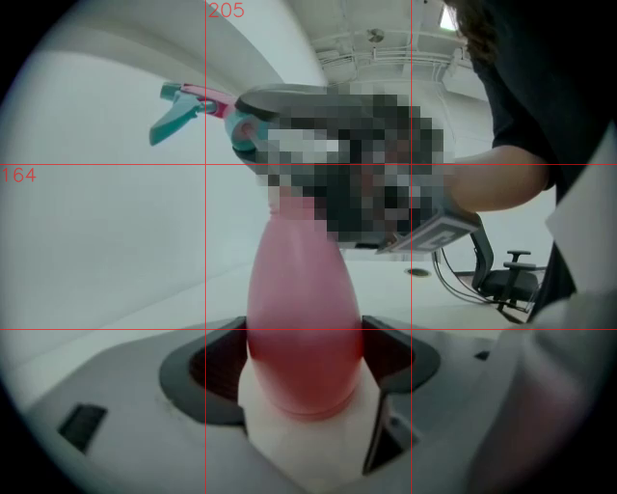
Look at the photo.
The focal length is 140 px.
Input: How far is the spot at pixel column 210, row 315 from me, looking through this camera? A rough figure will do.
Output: 20 cm
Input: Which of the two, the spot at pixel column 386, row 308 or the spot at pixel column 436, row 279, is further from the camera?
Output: the spot at pixel column 436, row 279
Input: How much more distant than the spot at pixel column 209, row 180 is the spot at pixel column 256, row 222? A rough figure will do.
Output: 21 cm
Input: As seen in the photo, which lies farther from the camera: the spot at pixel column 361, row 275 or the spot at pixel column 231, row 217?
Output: the spot at pixel column 231, row 217
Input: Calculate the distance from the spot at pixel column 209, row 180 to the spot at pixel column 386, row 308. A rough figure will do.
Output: 51 cm
